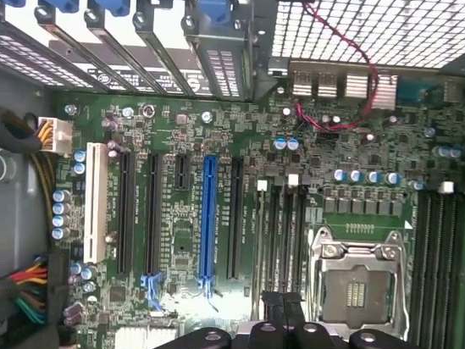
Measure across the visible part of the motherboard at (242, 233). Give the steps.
Physical size ≈ 27.6 cm
Endpoints: (53, 235), (422, 232)
Size in pixels = sqrt((422 - 53)^2 + (235 - 232)^2) = 369 px
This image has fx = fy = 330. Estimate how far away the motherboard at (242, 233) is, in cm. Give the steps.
Depth = focal length * physical size / size in pixels = 330 * 27.6 / 369 = 24.7 cm
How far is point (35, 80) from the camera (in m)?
0.218
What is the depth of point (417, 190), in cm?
25.3
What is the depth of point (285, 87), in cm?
24.7
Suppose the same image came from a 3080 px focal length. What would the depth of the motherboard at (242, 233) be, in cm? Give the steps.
Depth = focal length * physical size / size in pixels = 3080 * 27.6 / 369 = 230.4 cm
